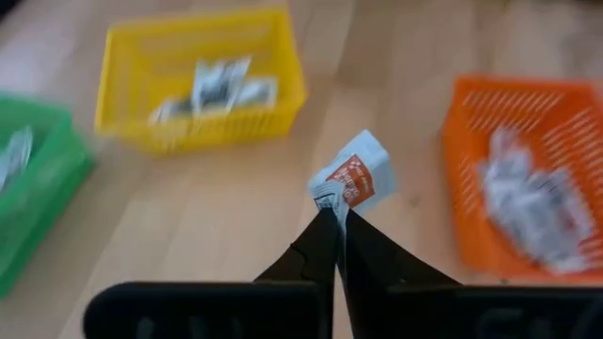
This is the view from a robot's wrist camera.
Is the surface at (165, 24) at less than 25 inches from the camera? Yes
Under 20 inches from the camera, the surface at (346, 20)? Yes
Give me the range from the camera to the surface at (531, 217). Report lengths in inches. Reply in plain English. From where the picture was taken, the surface at (531, 217) is about 9.1 inches away.
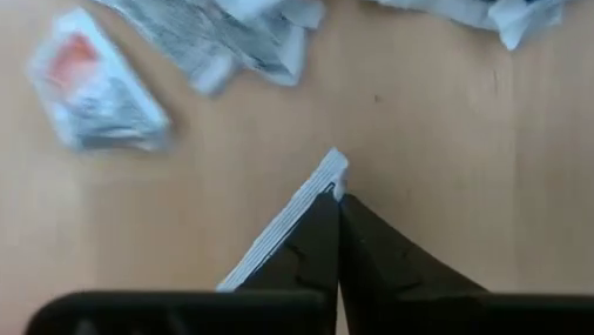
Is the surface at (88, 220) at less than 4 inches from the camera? No
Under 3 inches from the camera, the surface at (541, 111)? No
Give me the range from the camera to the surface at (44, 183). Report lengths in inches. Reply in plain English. From where the picture was taken, the surface at (44, 183) is about 5.2 inches away.
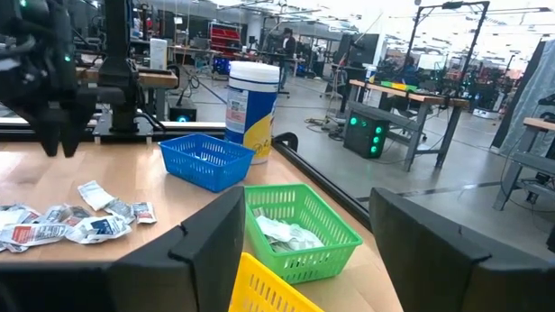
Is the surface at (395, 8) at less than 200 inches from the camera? Yes
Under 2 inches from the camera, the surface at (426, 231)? No
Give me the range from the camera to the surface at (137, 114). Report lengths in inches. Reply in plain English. From where the picture was taken, the surface at (137, 114) is about 29.5 inches away.
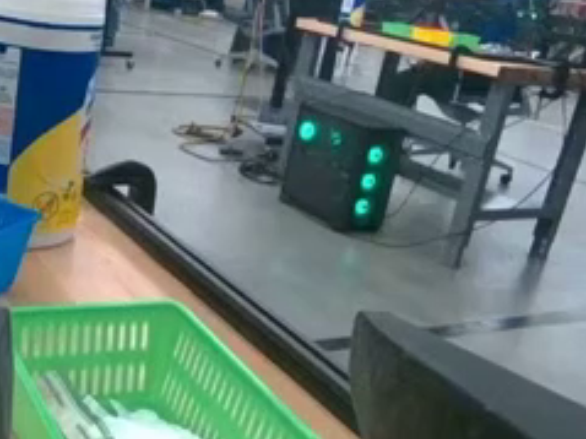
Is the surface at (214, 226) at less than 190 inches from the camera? Yes
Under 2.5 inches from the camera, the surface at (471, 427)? No
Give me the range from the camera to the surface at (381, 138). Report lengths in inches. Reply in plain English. From where the picture was taken, the surface at (381, 138) is about 124.7 inches away.
